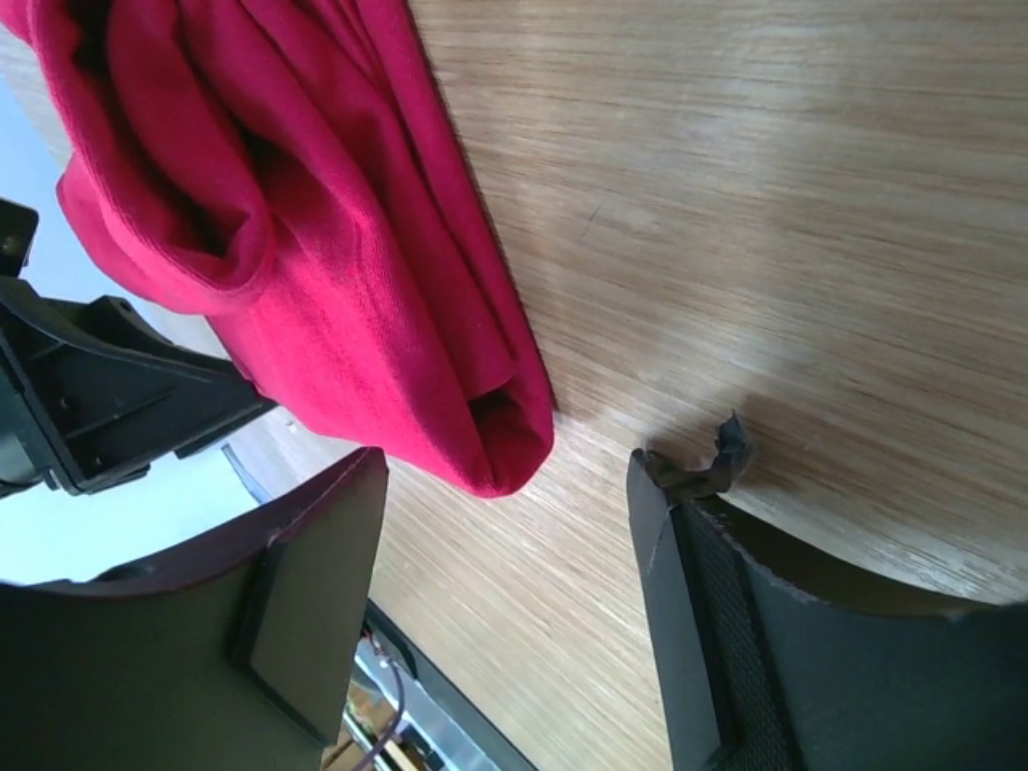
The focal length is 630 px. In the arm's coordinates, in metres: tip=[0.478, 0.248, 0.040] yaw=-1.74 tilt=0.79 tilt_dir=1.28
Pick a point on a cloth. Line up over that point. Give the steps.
Cloth: pixel (265, 180)
Where the gripper would land: (508, 457)
Offset right in the picture: about -0.053 m
Offset up in the picture: about 0.057 m
Picture right, in the arm's axes = (cos(yaw), sin(yaw)) = (cos(-1.74), sin(-1.74)) = (-0.168, -0.986)
Picture up, in the arm's axes = (-sin(yaw), cos(yaw)) = (0.986, -0.168)
Move = offset right * picture right + offset up * picture up = -0.053 * (-0.168, -0.986) + 0.057 * (0.986, -0.168) = (0.065, 0.043) m
New position = tip + move = (0.478, 0.248) + (0.065, 0.043) = (0.543, 0.291) m
Distance to move = sqrt(0.065^2 + 0.043^2) = 0.078 m
Lined up before moving (within 0.02 m)? 0.078 >= 0.02, so no
